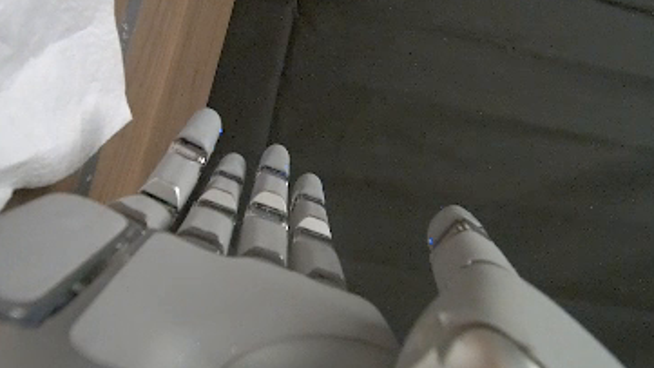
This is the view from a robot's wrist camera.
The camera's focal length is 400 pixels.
Compute the depth of the surface at 274,2 in camera coordinates. Tell me briefly.
The distance from the camera to the surface at 274,2 is 50 cm.

Is the surface at 381,64 less than 28 cm away from where the picture was taken?
No.

How far off is the surface at 644,218 from the surface at 598,66? Tell me briefly.
Between the surface at 598,66 and the surface at 644,218, the distance is 20 cm.

camera to the surface at 209,48 longer than camera to the surface at 644,218?
No.

So how far away from us is the surface at 540,28 in this picture? Tell me briefly.
The surface at 540,28 appears at a camera distance of 54 cm.

What is the distance between the camera and the surface at 598,66? Tell me briefly.
From where the picture was taken, the surface at 598,66 is about 55 cm away.

How far is the surface at 274,2 to the surface at 651,46? Tell me briefly.
The Euclidean distance from the surface at 274,2 to the surface at 651,46 measures 50 cm.

What's the depth to the surface at 651,46? Tell me briefly.
Measured from the camera, the surface at 651,46 is 56 cm away.

